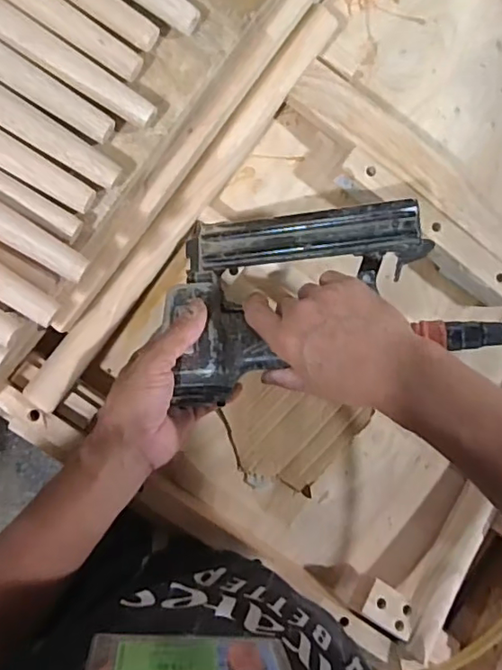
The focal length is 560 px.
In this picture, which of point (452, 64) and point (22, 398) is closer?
point (22, 398)

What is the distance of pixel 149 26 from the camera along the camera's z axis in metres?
0.391

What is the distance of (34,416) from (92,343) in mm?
80

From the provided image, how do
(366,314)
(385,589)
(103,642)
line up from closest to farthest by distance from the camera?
(103,642), (366,314), (385,589)

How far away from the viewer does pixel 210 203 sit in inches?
21.85

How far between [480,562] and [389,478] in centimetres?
14.7

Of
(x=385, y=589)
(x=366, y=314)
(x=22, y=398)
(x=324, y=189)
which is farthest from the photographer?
(x=324, y=189)

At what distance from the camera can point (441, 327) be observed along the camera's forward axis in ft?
1.501

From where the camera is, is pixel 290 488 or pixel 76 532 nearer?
pixel 76 532

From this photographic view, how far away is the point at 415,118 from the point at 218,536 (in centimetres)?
47.2

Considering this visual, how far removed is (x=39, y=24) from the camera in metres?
0.375

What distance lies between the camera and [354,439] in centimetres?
59.5

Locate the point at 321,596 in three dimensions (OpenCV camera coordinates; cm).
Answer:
(6.7, 24.9, 53.3)

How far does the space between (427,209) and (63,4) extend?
37.0 centimetres

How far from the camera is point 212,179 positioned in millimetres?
529

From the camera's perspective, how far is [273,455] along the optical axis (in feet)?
1.903

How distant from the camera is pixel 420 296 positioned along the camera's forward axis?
62.1 centimetres

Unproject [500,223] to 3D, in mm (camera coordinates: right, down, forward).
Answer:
(256, -114, 586)

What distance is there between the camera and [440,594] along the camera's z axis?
55.4cm

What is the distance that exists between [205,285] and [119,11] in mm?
216

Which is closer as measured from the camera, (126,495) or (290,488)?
(126,495)

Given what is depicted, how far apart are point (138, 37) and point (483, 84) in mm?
409

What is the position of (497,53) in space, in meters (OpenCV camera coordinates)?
(0.269, -0.306, 0.624)
